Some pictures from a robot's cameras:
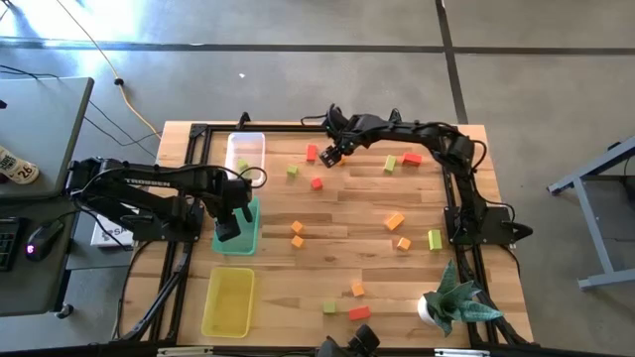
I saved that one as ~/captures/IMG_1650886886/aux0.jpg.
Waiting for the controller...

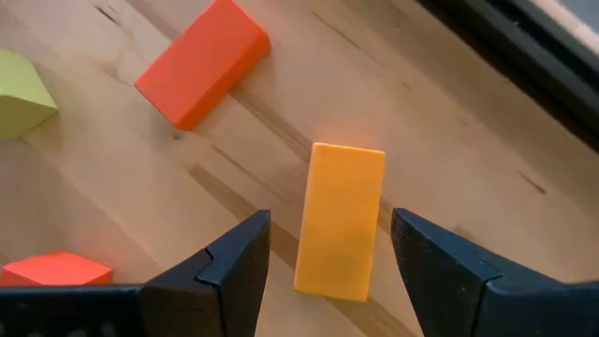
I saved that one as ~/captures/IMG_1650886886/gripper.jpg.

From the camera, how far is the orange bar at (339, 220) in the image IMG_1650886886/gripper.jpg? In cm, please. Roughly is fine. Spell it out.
Twelve centimetres
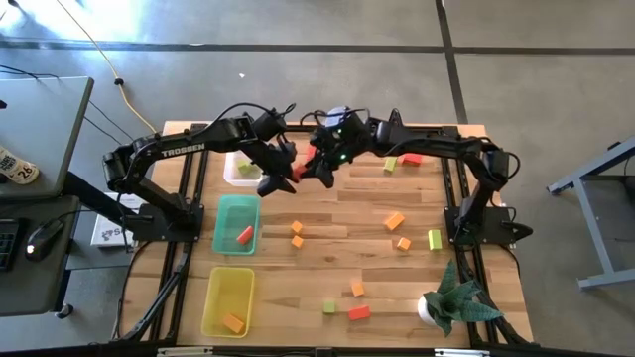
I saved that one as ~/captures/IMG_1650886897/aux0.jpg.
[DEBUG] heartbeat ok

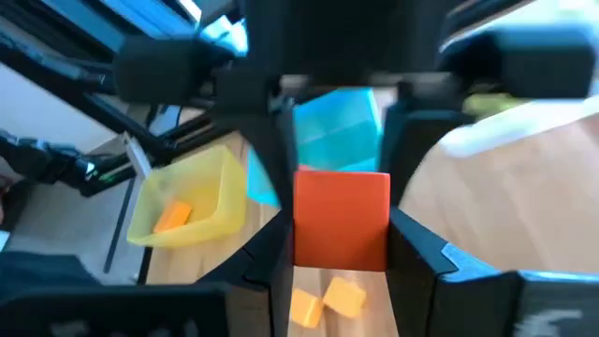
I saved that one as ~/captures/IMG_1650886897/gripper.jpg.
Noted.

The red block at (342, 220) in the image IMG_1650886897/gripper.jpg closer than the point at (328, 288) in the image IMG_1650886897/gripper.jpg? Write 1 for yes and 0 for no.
1
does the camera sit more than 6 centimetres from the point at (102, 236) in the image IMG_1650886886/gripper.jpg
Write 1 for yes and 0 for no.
1
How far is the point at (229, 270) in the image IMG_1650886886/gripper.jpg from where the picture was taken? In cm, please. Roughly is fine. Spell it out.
Seven centimetres
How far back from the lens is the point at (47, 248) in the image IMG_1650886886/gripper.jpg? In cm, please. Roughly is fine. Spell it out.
Sixteen centimetres
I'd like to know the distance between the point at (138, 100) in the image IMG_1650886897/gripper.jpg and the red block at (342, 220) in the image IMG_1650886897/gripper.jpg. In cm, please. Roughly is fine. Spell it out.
Ten centimetres
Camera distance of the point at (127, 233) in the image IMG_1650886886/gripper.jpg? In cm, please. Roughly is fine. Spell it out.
Fifteen centimetres
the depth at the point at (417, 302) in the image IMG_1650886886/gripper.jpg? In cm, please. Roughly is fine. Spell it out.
Nine centimetres
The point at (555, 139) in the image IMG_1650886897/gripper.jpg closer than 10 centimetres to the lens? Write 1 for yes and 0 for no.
0
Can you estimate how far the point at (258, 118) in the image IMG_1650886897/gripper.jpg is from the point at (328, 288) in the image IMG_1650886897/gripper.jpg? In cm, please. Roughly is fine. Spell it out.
Twenty-eight centimetres
